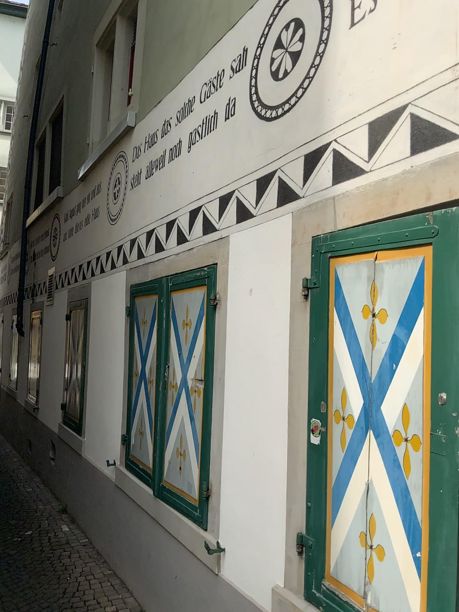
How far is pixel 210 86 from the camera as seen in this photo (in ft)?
10.9

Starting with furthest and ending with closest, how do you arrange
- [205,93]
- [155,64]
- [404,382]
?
[155,64] > [205,93] > [404,382]

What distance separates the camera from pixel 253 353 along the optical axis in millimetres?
2578

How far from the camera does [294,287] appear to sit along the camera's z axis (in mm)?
2271

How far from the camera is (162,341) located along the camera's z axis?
11.7 feet

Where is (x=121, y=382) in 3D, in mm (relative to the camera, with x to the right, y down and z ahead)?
(-899, 701, 4293)

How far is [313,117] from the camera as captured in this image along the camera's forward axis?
7.46ft

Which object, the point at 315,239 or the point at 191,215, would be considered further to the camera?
the point at 191,215

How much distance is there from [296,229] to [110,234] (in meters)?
2.99

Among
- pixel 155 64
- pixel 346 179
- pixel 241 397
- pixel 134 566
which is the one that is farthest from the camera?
pixel 155 64

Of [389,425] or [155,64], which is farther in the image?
[155,64]

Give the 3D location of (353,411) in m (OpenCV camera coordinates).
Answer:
(0.47, 0.42, 1.92)

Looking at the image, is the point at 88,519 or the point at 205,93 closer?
the point at 205,93

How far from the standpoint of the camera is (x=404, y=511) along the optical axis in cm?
168

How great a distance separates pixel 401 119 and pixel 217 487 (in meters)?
2.04

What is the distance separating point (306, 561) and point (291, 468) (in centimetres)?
36

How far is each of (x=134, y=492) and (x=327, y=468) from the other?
2274 millimetres

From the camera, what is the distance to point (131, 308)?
4285mm

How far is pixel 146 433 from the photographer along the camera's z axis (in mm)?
3719

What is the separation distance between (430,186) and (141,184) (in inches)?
117

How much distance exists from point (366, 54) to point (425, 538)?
5.79 ft

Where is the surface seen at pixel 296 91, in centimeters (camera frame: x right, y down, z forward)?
(32, -99, 241)

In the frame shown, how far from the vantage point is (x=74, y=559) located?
441 cm
